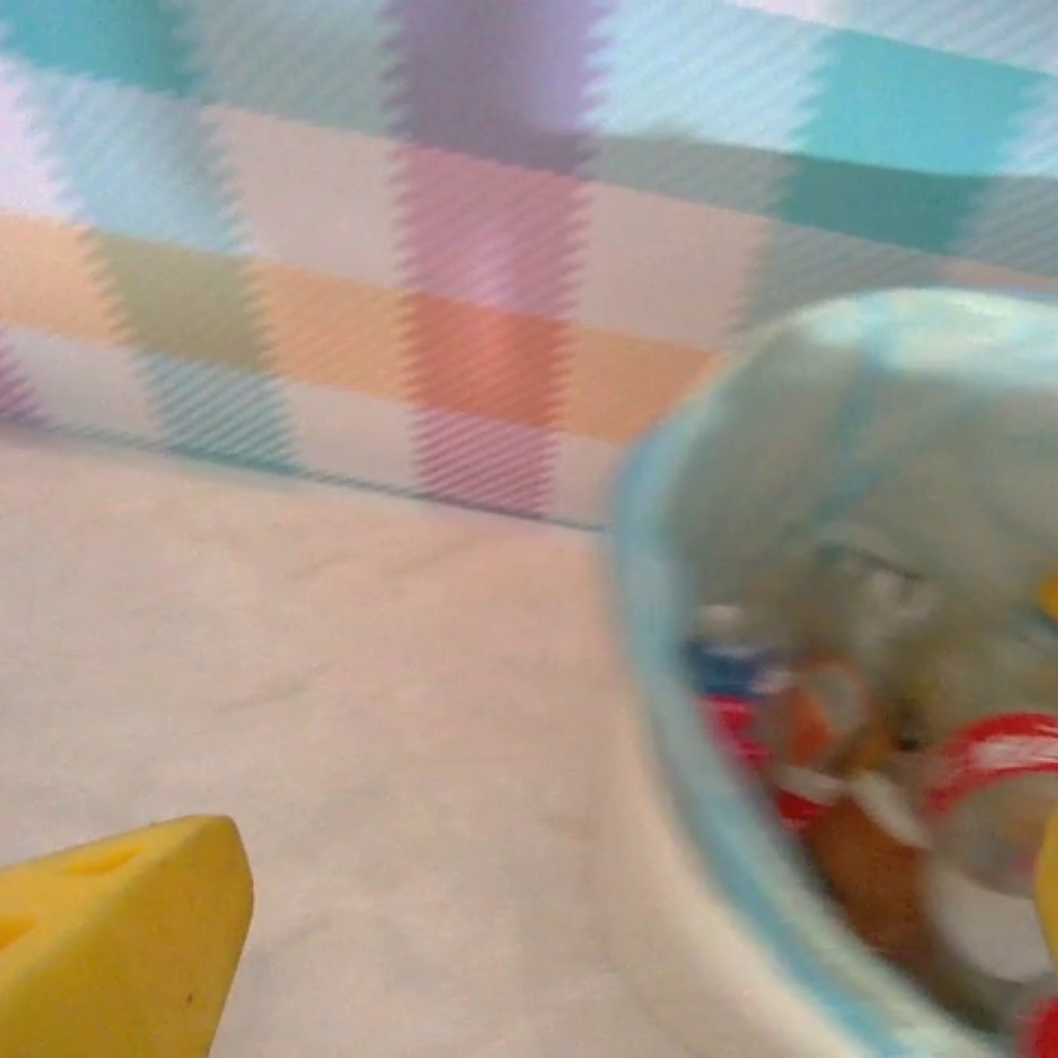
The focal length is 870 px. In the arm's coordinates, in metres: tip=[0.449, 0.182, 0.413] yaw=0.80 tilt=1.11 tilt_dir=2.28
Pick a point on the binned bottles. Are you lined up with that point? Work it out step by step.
Binned bottles: pixel (1012, 796)
Spot straight below the gripper: below the image
Gap right in the image ≈ 0.129 m
Gap up in the image ≈ 0.058 m
Image right, in the arm's axes = (cos(yaw), sin(yaw)) = (cos(0.80), sin(0.80)) = (0.697, 0.717)
Image up, in the arm's axes = (-sin(yaw), cos(yaw)) = (-0.717, 0.697)
Move = gap right * image right + gap up * image up = 0.129 * (0.697, 0.717) + 0.058 * (-0.717, 0.697) = (0.048, 0.133) m
New position = tip + move = (0.449, 0.182) + (0.048, 0.133) = (0.497, 0.315) m
Distance to move = sqrt(0.048^2 + 0.133^2) = 0.141 m
Lined up (within 0.02 m)? 0.141 >= 0.02, so no
